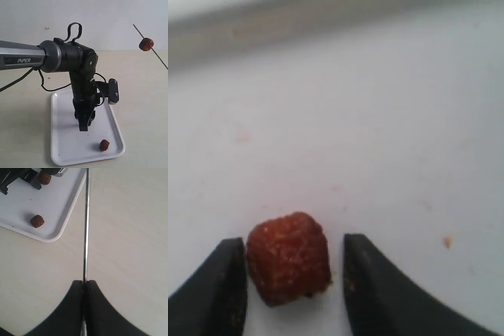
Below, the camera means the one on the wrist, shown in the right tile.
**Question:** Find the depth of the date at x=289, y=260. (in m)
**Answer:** Roughly 0.096 m.

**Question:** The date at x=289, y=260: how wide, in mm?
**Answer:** Roughly 23 mm.

